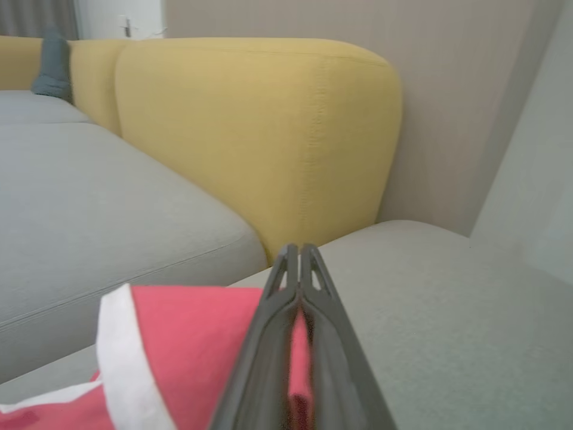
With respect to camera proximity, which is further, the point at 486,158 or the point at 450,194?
the point at 450,194

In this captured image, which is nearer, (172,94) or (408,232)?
(408,232)

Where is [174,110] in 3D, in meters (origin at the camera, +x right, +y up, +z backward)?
(-0.313, 0.293, -0.834)

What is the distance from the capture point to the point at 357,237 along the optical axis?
0.520 m

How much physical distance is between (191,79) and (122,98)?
611 mm

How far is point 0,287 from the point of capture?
348 mm

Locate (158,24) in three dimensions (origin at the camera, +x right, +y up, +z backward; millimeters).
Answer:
(-636, 949, -1478)

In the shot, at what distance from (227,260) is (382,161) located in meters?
0.396

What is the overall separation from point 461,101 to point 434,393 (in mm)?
559

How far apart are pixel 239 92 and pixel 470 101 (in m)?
0.460

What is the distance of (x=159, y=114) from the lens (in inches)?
36.13

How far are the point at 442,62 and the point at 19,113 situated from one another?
5.079 feet

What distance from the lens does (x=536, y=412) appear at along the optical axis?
0.227 m

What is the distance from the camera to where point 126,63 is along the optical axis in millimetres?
1097

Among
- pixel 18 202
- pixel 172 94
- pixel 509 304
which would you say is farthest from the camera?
pixel 172 94

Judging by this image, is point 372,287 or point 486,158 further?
point 486,158

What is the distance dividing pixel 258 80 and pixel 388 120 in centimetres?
27.3

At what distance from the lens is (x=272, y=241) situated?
2.034 ft

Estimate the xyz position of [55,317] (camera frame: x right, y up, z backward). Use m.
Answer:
(-0.284, -0.126, -0.352)

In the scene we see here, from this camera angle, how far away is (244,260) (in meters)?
0.546

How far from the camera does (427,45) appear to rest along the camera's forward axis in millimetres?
597

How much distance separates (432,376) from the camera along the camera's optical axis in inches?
9.90

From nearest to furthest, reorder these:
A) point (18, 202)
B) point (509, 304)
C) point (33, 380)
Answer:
point (33, 380) → point (509, 304) → point (18, 202)
